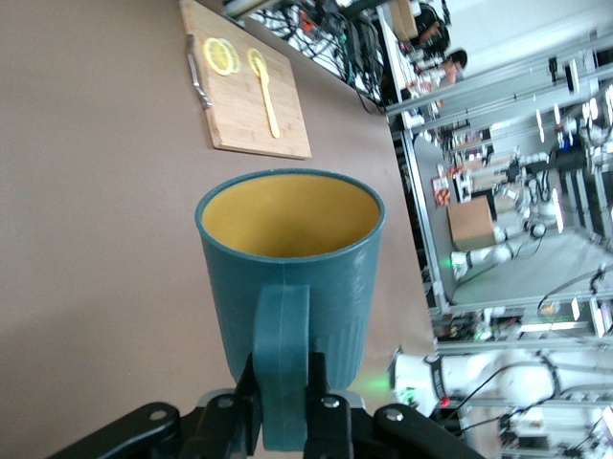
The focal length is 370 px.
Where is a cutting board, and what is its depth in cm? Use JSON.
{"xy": [237, 119], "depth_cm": 62.6}
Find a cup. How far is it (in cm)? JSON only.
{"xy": [290, 236], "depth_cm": 19.9}
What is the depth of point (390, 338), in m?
1.187
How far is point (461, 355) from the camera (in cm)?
110.7
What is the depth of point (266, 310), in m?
0.121
